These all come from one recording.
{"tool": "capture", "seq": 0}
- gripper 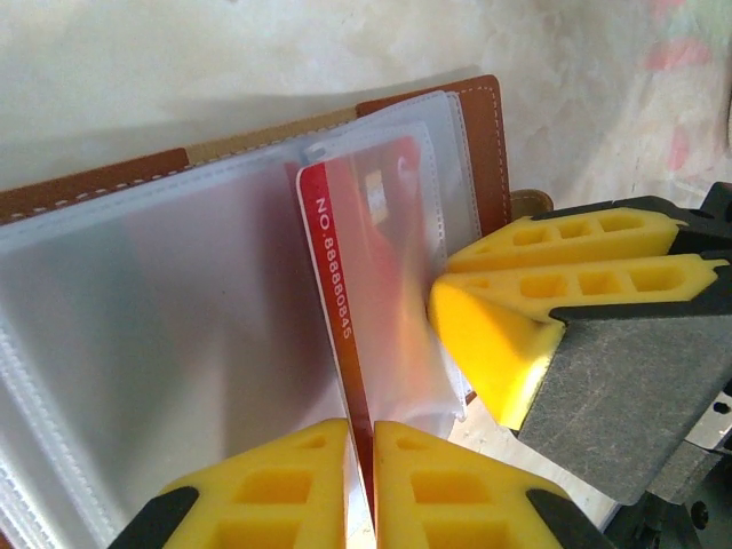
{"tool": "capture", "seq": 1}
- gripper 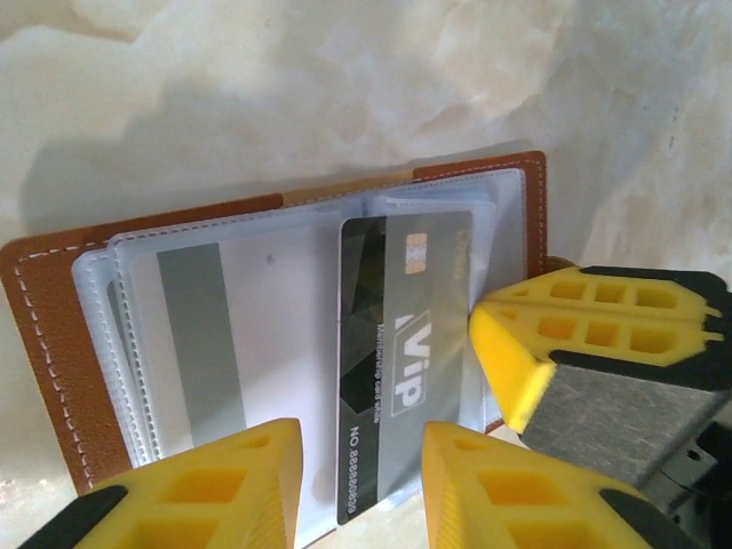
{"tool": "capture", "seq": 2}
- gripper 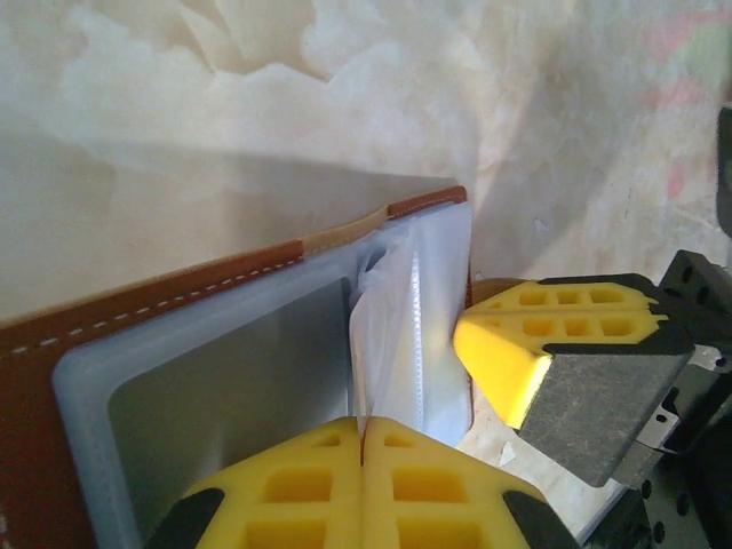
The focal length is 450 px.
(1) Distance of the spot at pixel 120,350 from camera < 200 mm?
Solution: Yes.
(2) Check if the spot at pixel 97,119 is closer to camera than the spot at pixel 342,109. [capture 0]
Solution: Yes.
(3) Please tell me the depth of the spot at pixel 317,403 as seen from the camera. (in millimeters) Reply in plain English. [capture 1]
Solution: The spot at pixel 317,403 is at a depth of 118 mm.
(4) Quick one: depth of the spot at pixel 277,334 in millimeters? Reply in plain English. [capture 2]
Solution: In camera coordinates, the spot at pixel 277,334 has a depth of 117 mm.
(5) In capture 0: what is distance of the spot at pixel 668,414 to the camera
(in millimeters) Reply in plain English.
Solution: From the look of it, the spot at pixel 668,414 is 95 mm from the camera.
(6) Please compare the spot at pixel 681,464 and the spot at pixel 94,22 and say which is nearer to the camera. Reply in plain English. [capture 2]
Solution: Comparing how far the spot at pixel 681,464 and the spot at pixel 94,22 are from the camera, the nearer is the spot at pixel 94,22.
